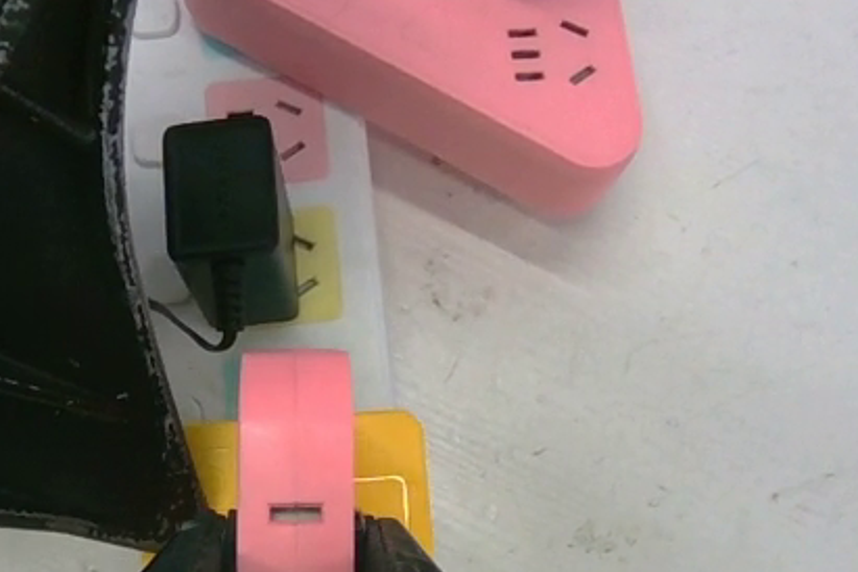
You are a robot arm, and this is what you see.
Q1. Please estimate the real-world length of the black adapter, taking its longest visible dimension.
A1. 0.049m

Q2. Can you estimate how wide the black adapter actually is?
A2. 0.028m

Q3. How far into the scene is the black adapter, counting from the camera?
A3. 0.203m

